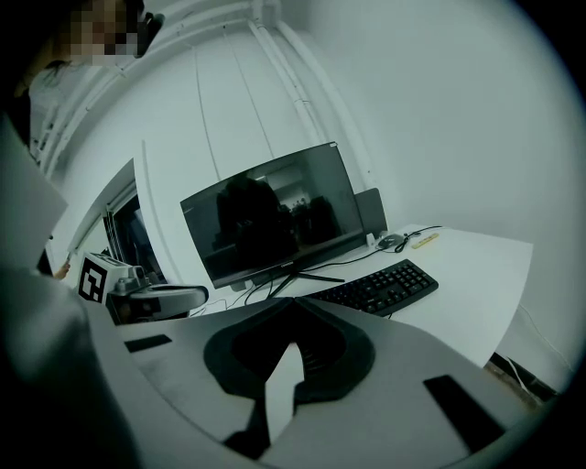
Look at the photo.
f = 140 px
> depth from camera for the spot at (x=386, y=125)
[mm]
589
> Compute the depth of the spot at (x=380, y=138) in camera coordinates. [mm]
630
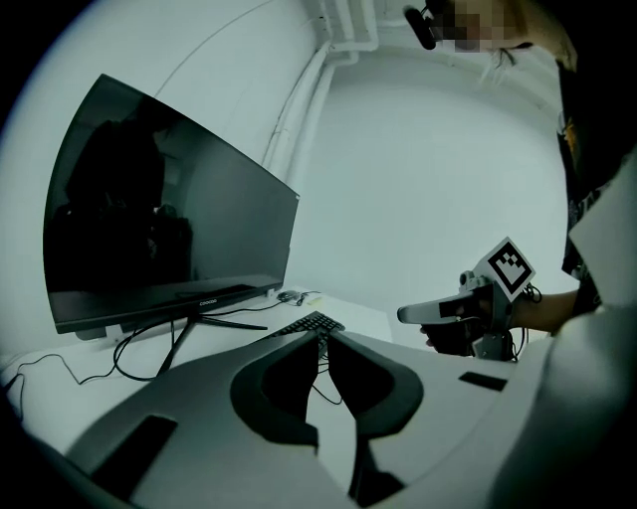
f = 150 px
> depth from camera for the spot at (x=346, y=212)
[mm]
926
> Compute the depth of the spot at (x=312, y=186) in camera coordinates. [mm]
1006
